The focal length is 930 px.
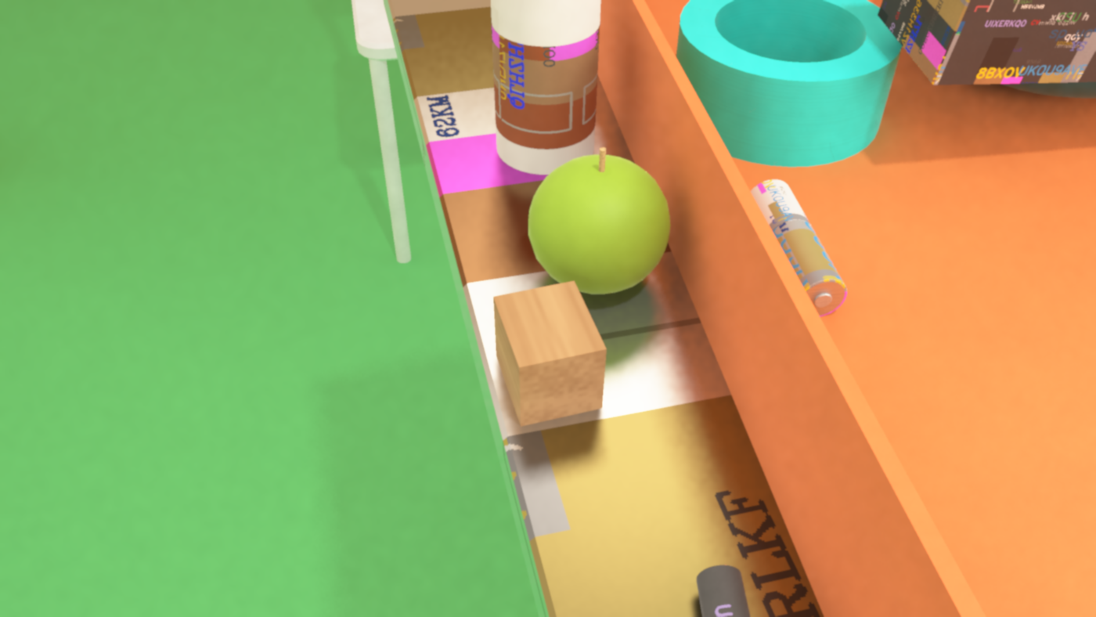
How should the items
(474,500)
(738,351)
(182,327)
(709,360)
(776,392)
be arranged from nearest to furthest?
(776,392)
(738,351)
(709,360)
(474,500)
(182,327)

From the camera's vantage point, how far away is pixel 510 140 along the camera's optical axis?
1.516 feet

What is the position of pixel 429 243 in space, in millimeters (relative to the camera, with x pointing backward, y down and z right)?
(-1855, -130, -236)

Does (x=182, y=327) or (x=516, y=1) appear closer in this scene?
(x=516, y=1)

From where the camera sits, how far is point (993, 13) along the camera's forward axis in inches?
15.54

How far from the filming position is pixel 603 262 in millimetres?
369

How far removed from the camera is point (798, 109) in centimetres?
44.5

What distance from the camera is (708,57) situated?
452 millimetres

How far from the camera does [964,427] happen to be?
0.345 metres

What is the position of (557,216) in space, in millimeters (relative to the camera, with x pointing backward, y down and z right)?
(-370, -36, 4)

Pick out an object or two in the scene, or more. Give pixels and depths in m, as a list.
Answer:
- battery (801, 245): 0.390 m
- block (549, 352): 0.332 m

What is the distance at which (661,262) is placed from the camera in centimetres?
41.8

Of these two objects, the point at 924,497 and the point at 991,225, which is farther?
the point at 991,225

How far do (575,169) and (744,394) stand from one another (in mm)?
112

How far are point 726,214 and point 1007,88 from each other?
28.0cm

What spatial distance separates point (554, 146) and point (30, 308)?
62.10 inches

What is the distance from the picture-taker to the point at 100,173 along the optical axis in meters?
2.024

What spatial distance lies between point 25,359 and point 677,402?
1.584 metres
